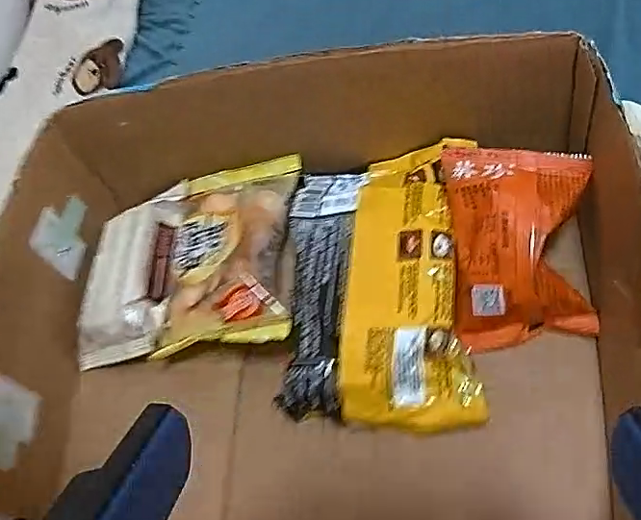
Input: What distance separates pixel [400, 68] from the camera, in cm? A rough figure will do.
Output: 30
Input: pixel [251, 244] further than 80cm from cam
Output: No.
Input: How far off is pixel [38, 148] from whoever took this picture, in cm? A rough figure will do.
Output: 34
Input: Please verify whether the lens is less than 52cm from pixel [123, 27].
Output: No.
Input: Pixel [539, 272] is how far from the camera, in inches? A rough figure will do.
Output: 10
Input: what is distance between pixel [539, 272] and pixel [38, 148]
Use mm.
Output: 295
